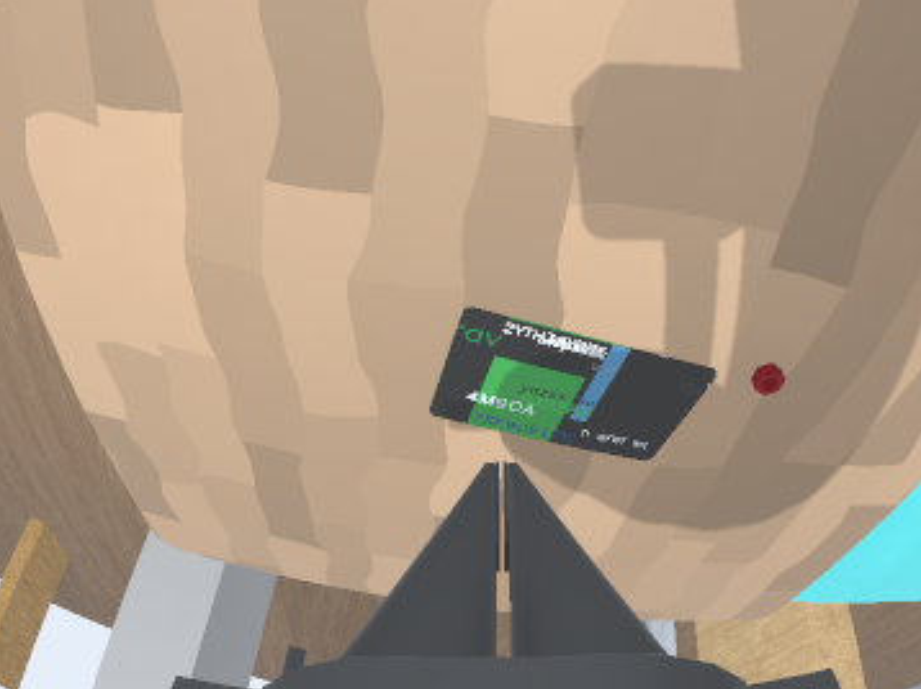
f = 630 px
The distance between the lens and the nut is 19 centimeters.
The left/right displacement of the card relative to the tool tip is 2 centimeters to the right.
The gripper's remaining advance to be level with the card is 6 centimeters.
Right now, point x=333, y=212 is 8 centimeters from the gripper tips.
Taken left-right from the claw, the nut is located 9 centimeters to the right.
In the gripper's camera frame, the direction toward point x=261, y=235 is up.
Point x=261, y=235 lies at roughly 17 centimeters from the camera.
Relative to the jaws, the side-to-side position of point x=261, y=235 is 7 centimeters to the left.
